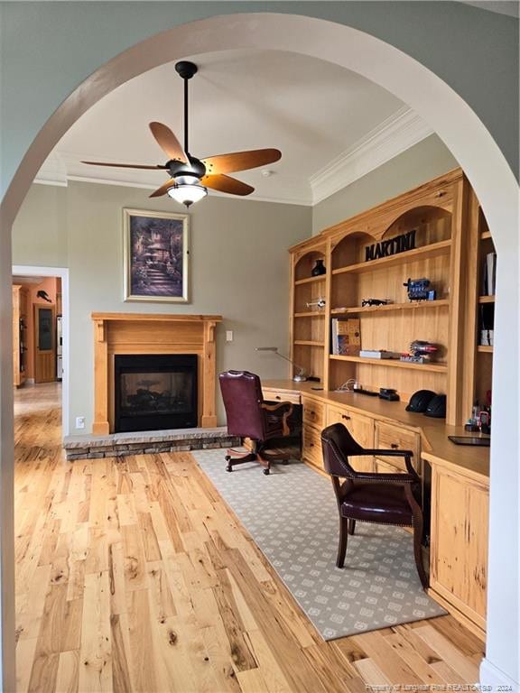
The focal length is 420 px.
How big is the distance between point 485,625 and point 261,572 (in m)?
1.15

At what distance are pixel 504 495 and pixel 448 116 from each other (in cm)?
143

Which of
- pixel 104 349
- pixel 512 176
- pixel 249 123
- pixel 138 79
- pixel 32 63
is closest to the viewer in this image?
pixel 32 63

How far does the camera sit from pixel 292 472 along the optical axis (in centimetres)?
433

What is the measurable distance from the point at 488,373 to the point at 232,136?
3.20m

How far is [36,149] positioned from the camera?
119cm

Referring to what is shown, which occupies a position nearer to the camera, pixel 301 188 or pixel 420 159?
pixel 420 159

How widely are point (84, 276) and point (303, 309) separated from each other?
107 inches

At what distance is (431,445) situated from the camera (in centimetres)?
238

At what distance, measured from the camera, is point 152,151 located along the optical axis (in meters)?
4.56

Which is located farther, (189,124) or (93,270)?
(93,270)

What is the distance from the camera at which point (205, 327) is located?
5.29 metres

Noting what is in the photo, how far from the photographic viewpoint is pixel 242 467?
14.6 ft

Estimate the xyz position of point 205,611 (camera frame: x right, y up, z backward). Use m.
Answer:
(-0.27, -1.32, -2.12)

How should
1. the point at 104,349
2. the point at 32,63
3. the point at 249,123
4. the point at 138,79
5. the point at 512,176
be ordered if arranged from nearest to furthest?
the point at 32,63
the point at 512,176
the point at 138,79
the point at 249,123
the point at 104,349

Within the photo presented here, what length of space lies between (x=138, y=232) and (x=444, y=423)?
12.9 feet

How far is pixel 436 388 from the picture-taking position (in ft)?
11.6

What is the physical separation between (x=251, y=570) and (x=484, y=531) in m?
1.30

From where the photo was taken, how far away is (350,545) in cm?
279

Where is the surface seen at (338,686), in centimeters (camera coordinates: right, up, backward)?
(31, -134, -167)

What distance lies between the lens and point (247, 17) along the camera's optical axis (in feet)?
4.27

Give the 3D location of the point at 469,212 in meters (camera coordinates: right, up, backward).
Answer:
(1.38, 0.88, -2.79)

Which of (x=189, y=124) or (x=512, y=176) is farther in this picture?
(x=189, y=124)
